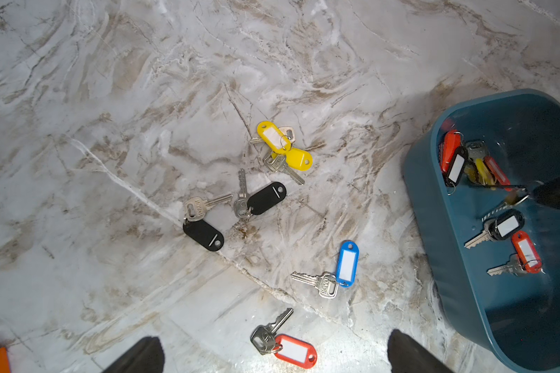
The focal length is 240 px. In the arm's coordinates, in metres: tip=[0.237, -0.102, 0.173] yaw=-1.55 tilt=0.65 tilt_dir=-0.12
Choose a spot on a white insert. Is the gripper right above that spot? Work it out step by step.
White insert: at (294, 351)
Spot straight below the gripper: (259, 290)
Offset right in the picture ≈ 0.037 m
Offset up in the picture ≈ -0.058 m
Picture right, in the arm's axes = (cos(yaw), sin(yaw)) = (cos(-1.55), sin(-1.55)) = (0.021, -1.000)
Picture up, in the arm's axes = (-sin(yaw), cos(yaw)) = (1.000, 0.021)
Move = offset right × picture right + offset up × picture up = 0.037 × (0.021, -1.000) + (-0.058) × (1.000, 0.021) = (-0.057, -0.038) m
Target = tip + move = (0.237, -0.102) + (-0.057, -0.038) = (0.180, -0.140) m
Distance to move = √((-0.057)² + (-0.038)²) = 0.069 m
Lined up (within 0.02 m)? 0.069 ≥ 0.02, so no
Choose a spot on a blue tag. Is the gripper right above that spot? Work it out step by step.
Blue tag: at (348, 256)
Spot straight below the gripper: (259, 290)
Offset right in the picture ≈ 0.099 m
Offset up in the picture ≈ 0.033 m
Picture right, in the arm's axes = (cos(yaw), sin(yaw)) = (cos(-1.55), sin(-1.55)) = (0.021, -1.000)
Picture up, in the arm's axes = (-sin(yaw), cos(yaw)) = (1.000, 0.021)
Move = offset right × picture right + offset up × picture up = 0.099 × (0.021, -1.000) + 0.033 × (1.000, 0.021) = (0.035, -0.098) m
Target = tip + move = (0.237, -0.102) + (0.035, -0.098) = (0.272, -0.200) m
Distance to move = √(0.035² + (-0.098)²) = 0.104 m
Lined up (within 0.02 m)? 0.104 ≥ 0.02, so no
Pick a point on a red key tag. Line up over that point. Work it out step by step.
Red key tag: at (527, 252)
Spot straight below the gripper: (259, 290)
Offset right in the picture ≈ 0.314 m
Offset up in the picture ≈ 0.038 m
Picture right, in the arm's axes = (cos(yaw), sin(yaw)) = (cos(-1.55), sin(-1.55)) = (0.021, -1.000)
Picture up, in the arm's axes = (-sin(yaw), cos(yaw)) = (1.000, 0.021)
Move = offset right × picture right + offset up × picture up = 0.314 × (0.021, -1.000) + 0.038 × (1.000, 0.021) = (0.045, -0.313) m
Target = tip + move = (0.237, -0.102) + (0.045, -0.313) = (0.282, -0.415) m
Distance to move = √(0.045² + (-0.313)²) = 0.316 m
Already lined up (within 0.02 m)? 0.316 ≥ 0.02, so no
